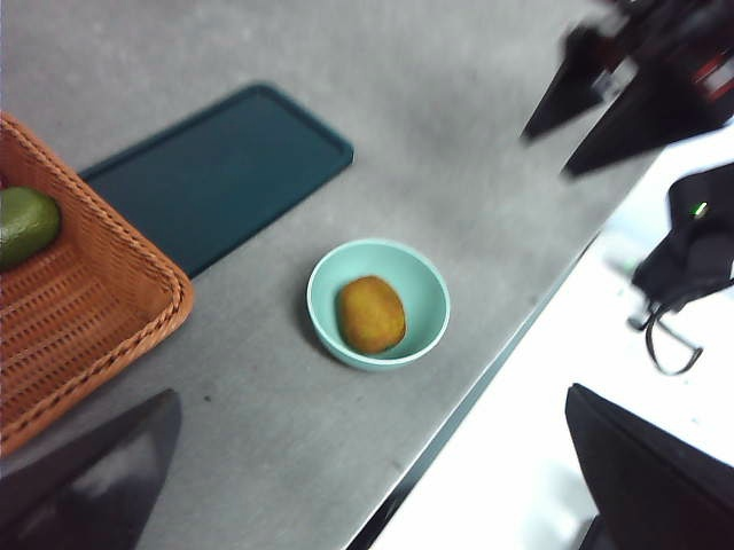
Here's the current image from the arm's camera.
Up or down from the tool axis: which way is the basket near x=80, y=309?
down

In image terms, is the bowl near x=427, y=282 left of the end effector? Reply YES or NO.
NO

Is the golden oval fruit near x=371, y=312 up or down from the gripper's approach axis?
down

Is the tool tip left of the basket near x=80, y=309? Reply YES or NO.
NO

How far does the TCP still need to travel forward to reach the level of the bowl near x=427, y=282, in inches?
13.0 in

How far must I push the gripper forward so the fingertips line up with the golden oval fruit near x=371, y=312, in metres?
0.298 m

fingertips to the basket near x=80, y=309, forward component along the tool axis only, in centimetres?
28.2 cm

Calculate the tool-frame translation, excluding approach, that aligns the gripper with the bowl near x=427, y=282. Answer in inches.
1.8 in right, 3.9 in down

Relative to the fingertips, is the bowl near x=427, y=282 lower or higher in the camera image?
higher

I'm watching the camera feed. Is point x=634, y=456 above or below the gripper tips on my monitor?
below

